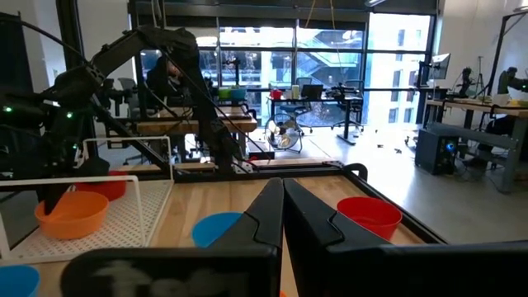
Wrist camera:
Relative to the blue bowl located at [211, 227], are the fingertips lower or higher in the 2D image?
higher

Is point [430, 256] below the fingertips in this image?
yes

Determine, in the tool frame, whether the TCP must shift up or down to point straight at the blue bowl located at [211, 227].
down

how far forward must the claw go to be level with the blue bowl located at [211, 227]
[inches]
12.0

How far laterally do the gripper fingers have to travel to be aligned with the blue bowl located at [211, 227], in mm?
left 103

